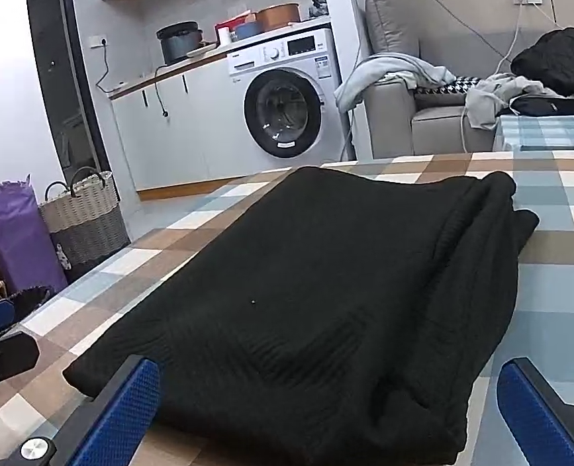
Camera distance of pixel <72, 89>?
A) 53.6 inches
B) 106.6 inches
B) 106.6 inches
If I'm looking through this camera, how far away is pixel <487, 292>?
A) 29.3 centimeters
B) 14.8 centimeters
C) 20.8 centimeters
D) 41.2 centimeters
C) 20.8 centimeters
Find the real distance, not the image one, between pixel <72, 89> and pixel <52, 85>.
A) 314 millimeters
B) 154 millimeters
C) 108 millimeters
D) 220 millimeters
D) 220 millimeters
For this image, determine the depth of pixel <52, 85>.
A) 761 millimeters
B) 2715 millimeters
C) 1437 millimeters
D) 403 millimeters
B) 2715 millimeters
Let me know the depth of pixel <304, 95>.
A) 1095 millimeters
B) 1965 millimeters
B) 1965 millimeters
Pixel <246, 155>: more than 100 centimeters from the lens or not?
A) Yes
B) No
A) Yes
